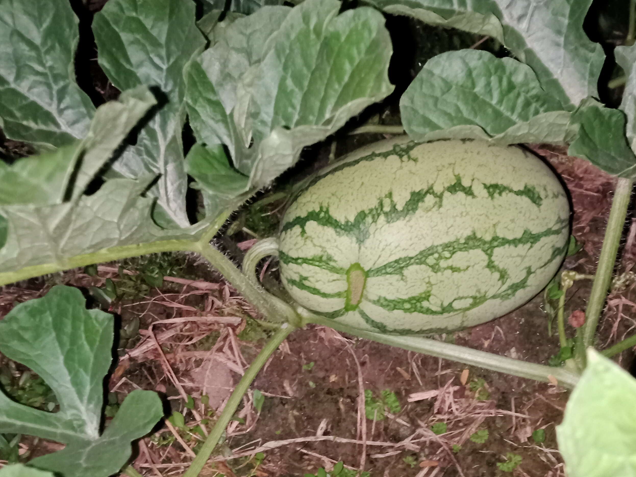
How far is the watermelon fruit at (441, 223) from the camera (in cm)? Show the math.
Opposite edges: (279, 234), (570, 234)
True size: about 19.8 cm
Apparent size = 570 - 279 = 291 px
Focal length: about 800 px
Depth = focal length * true size / apparent size = 800 * 19.8 / 291 = 54.4 cm
